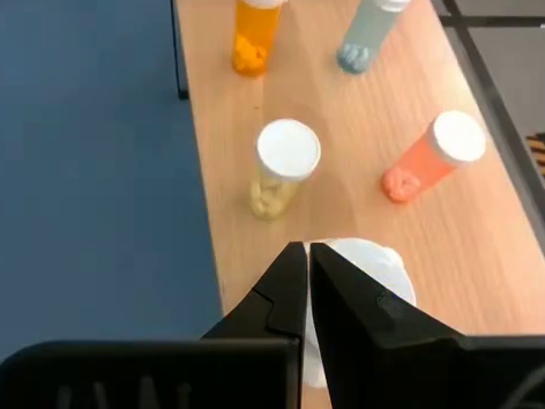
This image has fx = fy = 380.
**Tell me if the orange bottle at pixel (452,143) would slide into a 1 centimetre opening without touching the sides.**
Nope

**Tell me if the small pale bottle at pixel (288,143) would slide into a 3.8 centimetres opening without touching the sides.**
Yep

